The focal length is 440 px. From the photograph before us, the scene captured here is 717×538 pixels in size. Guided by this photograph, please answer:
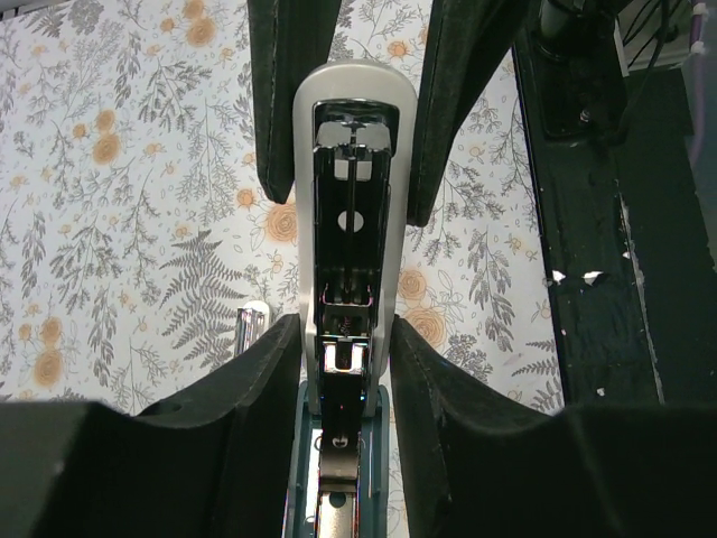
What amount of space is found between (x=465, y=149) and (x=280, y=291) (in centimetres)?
22.1

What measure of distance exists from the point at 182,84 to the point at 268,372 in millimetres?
522

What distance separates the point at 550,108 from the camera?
0.395 m

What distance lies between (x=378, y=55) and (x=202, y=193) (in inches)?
9.34

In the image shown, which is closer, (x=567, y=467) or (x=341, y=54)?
(x=567, y=467)

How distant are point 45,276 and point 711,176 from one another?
67.4 cm

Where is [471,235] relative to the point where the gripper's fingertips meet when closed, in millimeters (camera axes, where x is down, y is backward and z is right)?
(-51, -243, 110)

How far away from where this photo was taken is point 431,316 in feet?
1.266

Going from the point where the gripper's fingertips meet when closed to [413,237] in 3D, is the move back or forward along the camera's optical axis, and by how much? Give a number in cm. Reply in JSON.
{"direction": "forward", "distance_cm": 25.6}

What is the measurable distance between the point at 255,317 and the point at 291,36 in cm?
34.4

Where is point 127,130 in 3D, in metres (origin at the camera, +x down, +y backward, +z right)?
(-0.171, -0.525, -0.268)

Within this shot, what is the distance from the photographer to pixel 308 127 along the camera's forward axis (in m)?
0.100

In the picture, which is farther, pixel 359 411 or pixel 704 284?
pixel 704 284

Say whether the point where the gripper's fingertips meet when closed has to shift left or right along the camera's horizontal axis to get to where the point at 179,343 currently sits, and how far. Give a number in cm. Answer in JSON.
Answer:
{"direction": "left", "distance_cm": 17.1}

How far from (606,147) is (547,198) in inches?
2.65

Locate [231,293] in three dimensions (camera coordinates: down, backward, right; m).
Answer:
(0.020, -0.441, -0.119)

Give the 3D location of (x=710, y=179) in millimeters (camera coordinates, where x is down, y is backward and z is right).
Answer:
(-76, -353, 293)

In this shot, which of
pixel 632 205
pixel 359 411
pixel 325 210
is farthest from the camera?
pixel 632 205

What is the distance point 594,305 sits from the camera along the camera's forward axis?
0.356 m

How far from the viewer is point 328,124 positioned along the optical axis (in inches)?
3.83

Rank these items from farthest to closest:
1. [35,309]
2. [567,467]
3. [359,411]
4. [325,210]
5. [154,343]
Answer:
[35,309] → [154,343] → [359,411] → [325,210] → [567,467]

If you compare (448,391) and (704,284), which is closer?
(448,391)

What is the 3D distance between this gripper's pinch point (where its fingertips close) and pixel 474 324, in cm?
25.2

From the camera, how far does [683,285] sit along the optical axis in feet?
1.118

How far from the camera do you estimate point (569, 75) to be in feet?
1.301

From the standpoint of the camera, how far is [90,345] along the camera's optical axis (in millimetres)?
472

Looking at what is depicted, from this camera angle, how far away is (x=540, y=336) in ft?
1.180
